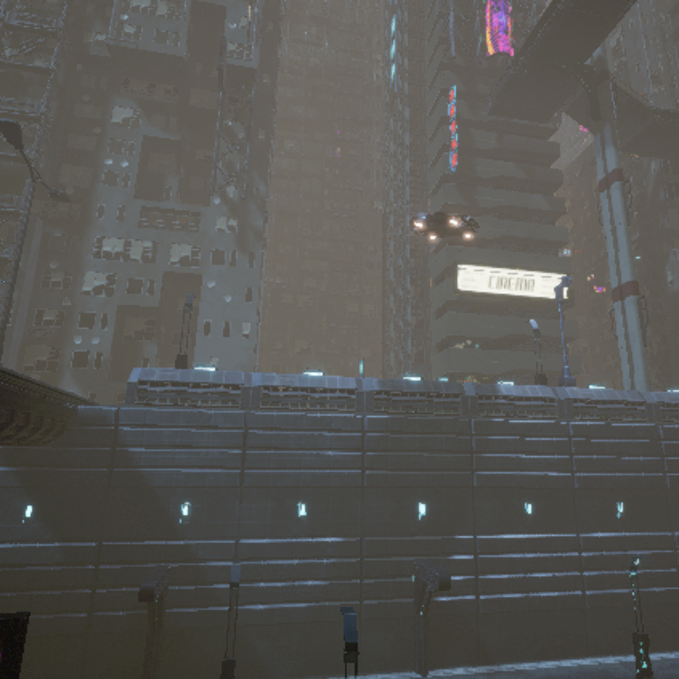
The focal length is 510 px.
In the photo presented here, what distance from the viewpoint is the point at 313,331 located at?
66.7 m

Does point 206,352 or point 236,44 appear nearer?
point 206,352

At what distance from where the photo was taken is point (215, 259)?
42.7 meters

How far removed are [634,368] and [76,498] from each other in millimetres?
34181

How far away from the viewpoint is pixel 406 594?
2554 centimetres

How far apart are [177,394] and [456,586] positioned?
17077 mm

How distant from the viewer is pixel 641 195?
49197 millimetres

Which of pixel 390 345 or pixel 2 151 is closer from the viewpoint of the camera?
pixel 2 151

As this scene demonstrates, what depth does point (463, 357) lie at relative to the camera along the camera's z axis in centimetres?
4124

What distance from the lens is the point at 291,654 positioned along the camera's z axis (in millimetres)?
24418

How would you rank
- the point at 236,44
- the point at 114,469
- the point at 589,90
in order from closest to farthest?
the point at 114,469
the point at 589,90
the point at 236,44

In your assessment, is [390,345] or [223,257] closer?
[223,257]

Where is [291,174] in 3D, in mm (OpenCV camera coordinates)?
(-6639, -23678, 72858)

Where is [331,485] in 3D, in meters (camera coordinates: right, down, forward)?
(-0.31, 7.27, 26.14)

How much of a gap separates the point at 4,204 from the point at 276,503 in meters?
30.4

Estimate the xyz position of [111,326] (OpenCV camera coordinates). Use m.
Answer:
(-17.14, -1.07, 40.17)

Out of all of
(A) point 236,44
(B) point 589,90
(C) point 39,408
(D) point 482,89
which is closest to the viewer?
(C) point 39,408

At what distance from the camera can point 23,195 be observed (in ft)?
126

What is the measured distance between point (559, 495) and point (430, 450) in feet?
25.7

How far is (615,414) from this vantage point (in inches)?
1187

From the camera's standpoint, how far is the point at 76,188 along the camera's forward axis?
1658 inches

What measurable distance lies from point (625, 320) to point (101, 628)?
118 feet

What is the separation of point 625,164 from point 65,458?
59.4 meters
